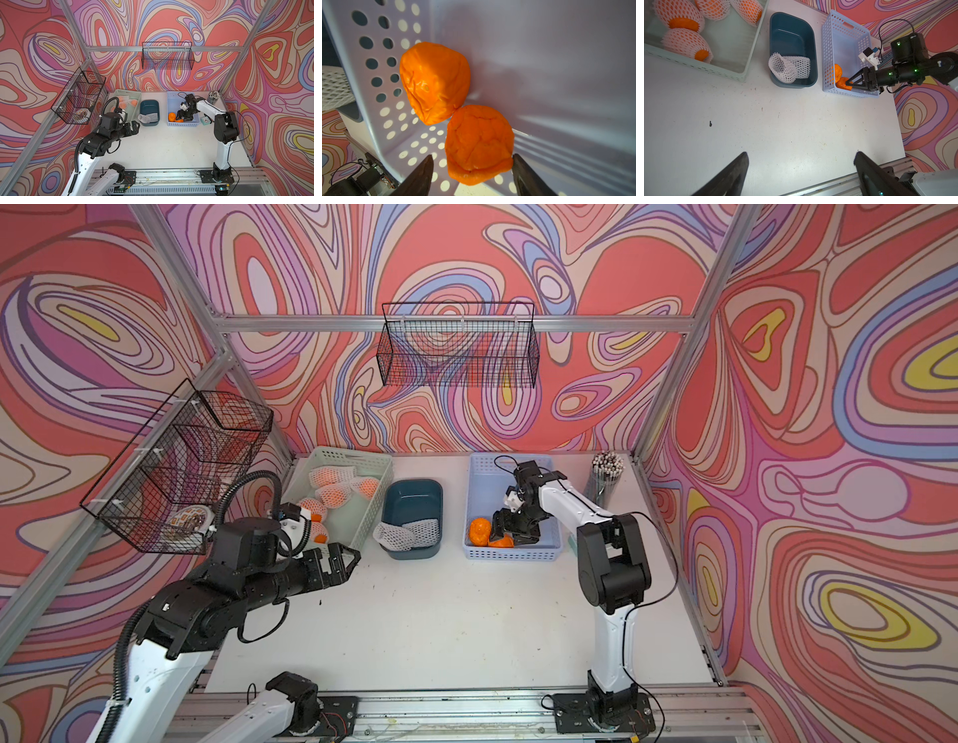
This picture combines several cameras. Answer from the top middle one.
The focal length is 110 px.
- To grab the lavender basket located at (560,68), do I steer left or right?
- Right.
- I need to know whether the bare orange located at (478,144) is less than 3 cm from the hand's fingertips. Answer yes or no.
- Yes.
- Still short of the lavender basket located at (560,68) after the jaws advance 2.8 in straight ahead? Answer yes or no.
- No.
